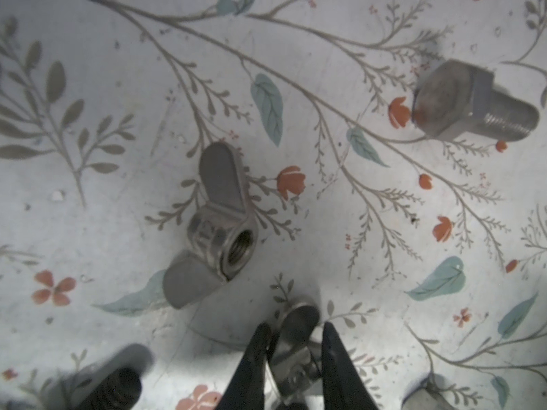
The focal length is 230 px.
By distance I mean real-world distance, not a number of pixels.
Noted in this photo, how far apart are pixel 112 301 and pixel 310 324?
0.249 feet

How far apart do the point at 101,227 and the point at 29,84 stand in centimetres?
4.4

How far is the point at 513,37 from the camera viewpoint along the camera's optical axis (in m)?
0.094

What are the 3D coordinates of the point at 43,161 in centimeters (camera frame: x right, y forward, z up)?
(-7.1, 7.9, 1.3)

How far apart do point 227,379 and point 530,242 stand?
166 mm

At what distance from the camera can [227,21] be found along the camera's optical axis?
3.13 inches

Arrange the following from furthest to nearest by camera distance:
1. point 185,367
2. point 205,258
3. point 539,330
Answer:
point 539,330 → point 185,367 → point 205,258

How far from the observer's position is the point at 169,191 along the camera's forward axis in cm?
8.5

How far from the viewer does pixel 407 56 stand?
3.50 inches

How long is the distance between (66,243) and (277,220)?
0.071m

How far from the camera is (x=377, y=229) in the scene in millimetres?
98

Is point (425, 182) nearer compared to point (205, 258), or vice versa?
point (205, 258)

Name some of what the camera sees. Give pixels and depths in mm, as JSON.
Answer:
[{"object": "table", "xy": [107, 248], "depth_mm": 85}, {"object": "silver wing nut", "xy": [297, 349], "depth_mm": 97}, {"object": "silver bolt", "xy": [473, 103], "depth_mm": 70}]

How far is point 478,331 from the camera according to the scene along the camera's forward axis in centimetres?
11.6

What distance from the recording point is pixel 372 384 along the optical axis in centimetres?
11.0

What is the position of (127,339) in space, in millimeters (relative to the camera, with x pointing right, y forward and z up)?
(-53, 91, -47)

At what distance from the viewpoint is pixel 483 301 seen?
0.371ft

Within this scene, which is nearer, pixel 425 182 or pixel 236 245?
pixel 236 245
